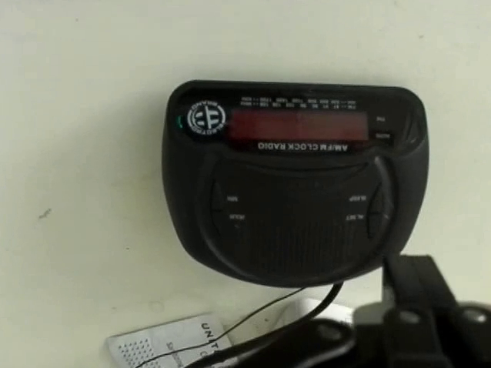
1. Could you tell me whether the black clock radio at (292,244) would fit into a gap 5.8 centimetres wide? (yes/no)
No.
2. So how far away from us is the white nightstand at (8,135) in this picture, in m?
0.304 metres.
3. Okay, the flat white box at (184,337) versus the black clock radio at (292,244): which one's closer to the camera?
The black clock radio.
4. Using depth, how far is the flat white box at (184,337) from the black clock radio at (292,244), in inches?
5.2 inches.
